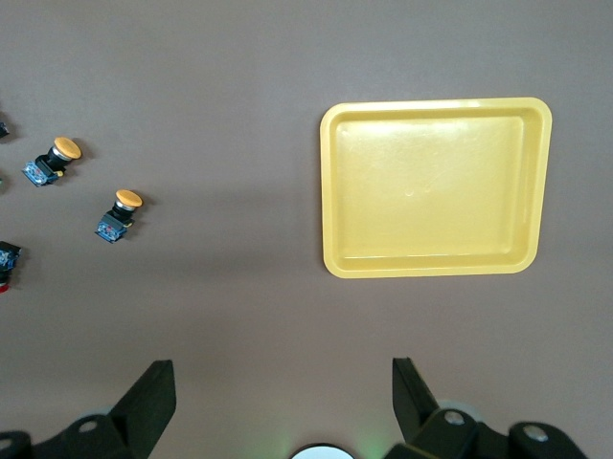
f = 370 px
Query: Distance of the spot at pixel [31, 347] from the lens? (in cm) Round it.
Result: I'd estimate 65 cm.
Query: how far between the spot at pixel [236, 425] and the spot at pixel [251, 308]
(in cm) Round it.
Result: It comes to 24 cm.
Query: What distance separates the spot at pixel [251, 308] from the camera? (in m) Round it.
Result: About 0.62 m from the camera.
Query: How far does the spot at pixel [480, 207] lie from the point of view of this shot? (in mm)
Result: I'd estimate 583 mm.
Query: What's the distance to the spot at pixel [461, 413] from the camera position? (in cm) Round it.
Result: Roughly 11 cm.
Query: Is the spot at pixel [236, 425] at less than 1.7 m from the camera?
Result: Yes
